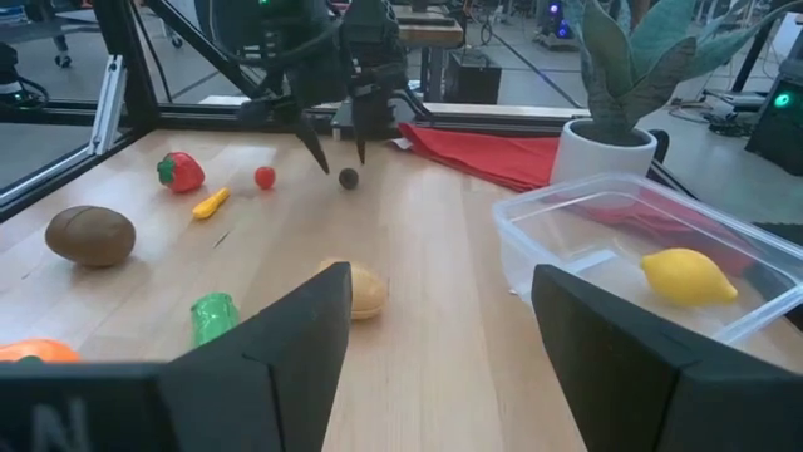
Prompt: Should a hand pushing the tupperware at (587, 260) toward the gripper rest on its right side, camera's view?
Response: yes

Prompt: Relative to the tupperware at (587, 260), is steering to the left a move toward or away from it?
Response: away from

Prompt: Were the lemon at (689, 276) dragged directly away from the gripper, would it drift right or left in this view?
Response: right

